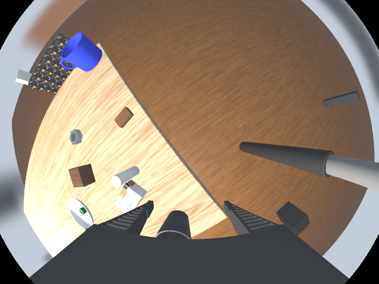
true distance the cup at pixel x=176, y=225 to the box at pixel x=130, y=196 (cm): 12
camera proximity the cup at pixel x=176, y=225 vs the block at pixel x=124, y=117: cup
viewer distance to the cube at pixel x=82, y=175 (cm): 24
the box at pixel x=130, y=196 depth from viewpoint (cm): 25
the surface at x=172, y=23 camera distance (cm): 108
